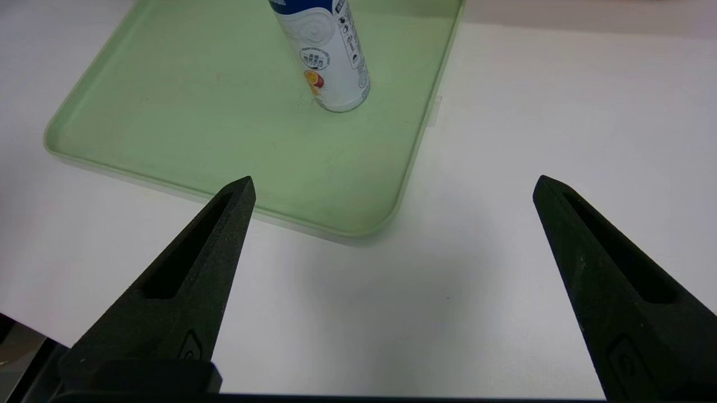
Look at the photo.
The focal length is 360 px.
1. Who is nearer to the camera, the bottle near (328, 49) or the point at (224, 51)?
bottle near (328, 49)
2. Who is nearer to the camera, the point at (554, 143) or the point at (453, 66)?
point at (554, 143)
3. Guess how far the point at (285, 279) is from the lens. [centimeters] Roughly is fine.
27
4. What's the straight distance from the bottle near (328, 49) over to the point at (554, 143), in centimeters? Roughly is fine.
18
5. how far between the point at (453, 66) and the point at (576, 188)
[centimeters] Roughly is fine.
14
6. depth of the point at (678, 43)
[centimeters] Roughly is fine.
28
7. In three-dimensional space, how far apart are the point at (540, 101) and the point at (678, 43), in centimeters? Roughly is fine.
11
